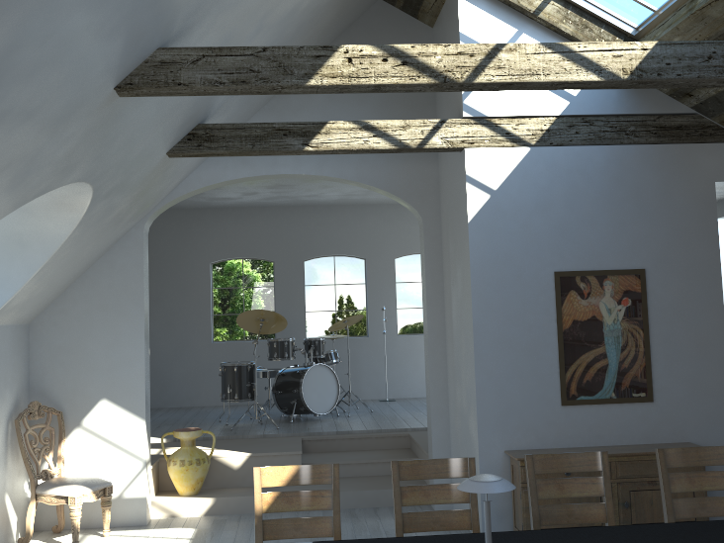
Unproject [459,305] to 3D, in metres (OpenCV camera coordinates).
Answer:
(0.82, 0.28, 7.42)

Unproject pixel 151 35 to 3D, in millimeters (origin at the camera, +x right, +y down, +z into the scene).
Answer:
(-1121, -1260, 4620)

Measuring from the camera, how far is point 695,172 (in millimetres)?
7078

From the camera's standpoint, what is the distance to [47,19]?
3.61 metres

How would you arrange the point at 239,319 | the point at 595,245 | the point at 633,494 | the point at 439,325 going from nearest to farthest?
the point at 633,494, the point at 595,245, the point at 439,325, the point at 239,319

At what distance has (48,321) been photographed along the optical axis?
789cm

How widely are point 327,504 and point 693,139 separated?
4.38 metres

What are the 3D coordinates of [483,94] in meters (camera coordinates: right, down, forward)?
(0.97, -1.42, 6.98)

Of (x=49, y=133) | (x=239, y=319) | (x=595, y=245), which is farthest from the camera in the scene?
(x=239, y=319)

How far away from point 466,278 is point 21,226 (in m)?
3.43

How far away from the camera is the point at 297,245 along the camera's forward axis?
13.2 metres

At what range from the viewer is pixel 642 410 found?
22.8ft

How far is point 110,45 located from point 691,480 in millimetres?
3896

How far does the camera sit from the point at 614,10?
22.5 ft

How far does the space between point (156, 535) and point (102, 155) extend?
3.51 meters

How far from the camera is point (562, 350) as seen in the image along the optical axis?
6.91m

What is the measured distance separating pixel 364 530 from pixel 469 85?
13.4 ft

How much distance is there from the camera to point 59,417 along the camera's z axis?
7784 mm

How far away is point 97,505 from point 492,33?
5306 mm

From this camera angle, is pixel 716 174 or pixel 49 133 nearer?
pixel 49 133

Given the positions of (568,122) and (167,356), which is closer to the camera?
(568,122)

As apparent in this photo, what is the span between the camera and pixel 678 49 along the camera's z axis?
199 inches

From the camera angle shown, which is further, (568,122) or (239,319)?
(239,319)
